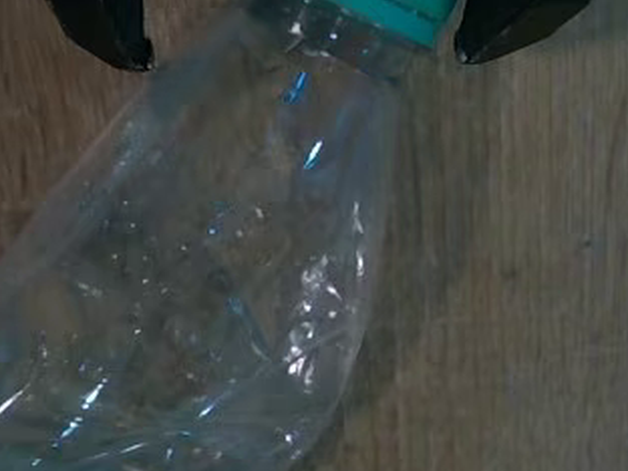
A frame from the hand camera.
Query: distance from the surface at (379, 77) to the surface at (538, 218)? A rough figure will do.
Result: The real-world distance between the surface at (379, 77) and the surface at (538, 218) is approximately 0.06 meters.
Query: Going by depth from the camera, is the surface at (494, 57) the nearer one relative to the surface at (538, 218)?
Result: yes
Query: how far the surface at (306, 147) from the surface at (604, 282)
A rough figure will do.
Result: A straight line from the surface at (306, 147) to the surface at (604, 282) would be 0.07 meters long.
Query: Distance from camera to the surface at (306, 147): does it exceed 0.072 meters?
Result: yes
